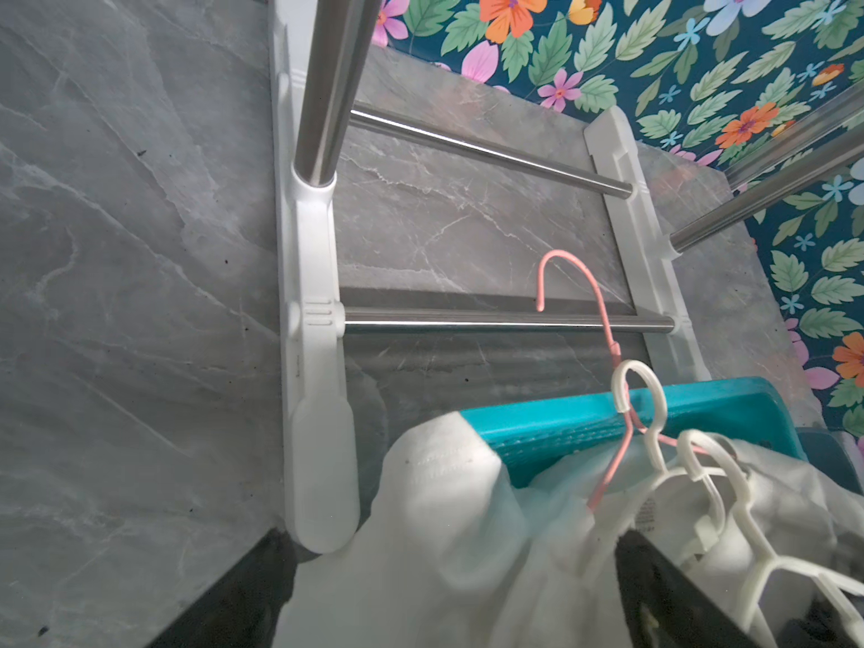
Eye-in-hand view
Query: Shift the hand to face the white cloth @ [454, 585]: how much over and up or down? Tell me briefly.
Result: You'd go 2 millimetres to the left and 49 millimetres down.
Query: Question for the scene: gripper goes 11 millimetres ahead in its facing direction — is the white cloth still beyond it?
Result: yes
